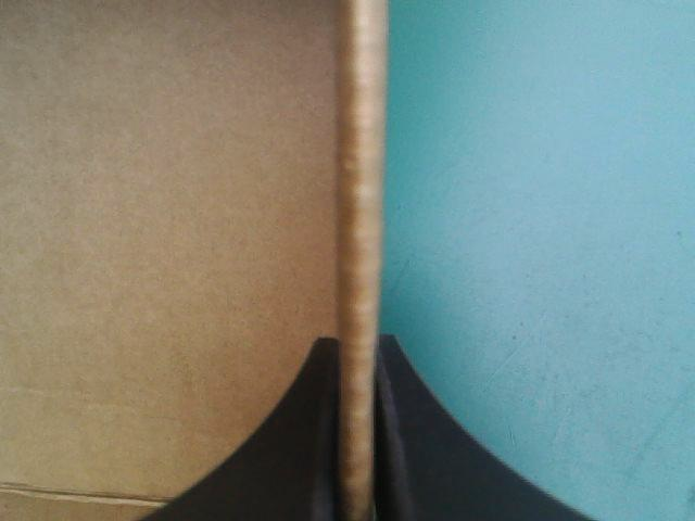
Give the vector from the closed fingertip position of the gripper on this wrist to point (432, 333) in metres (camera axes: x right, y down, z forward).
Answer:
(0.053, 0.030, 0.216)

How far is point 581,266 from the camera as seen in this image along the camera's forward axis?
0.334 metres

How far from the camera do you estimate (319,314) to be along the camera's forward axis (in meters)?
0.161

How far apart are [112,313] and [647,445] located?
0.937ft

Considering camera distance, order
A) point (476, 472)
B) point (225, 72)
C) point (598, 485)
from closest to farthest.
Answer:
point (476, 472) → point (225, 72) → point (598, 485)

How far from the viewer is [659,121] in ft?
1.157

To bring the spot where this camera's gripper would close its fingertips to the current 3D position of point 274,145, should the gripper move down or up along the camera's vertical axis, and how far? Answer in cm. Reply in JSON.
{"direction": "up", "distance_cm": 5.8}

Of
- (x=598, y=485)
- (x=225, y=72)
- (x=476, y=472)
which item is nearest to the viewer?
(x=476, y=472)

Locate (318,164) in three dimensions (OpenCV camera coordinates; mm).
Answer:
(-8, -21, 155)

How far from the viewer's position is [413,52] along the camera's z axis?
0.407 metres

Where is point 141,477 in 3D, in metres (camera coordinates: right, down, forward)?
(-0.068, 0.081, 0.181)

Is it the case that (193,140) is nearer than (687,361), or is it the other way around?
(193,140)

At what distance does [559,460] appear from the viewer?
0.303 meters

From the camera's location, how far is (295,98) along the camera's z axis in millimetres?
154

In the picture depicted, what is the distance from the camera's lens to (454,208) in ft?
1.186

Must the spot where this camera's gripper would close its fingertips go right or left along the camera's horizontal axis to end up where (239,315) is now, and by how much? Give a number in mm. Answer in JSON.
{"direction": "left", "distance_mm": 34}

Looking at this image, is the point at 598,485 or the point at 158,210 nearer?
the point at 158,210

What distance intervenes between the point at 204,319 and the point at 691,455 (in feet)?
0.911

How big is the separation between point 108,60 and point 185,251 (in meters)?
0.061

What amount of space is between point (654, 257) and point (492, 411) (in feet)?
0.443

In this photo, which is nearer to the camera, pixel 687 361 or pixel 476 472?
pixel 476 472

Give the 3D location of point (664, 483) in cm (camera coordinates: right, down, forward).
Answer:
(17.1, 13.4, 29.0)

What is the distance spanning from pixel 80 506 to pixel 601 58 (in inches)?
15.43

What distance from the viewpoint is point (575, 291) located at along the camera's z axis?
1.082ft

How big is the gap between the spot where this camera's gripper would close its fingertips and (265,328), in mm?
50

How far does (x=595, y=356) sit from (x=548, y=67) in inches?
7.85

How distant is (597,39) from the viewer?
1.244 feet
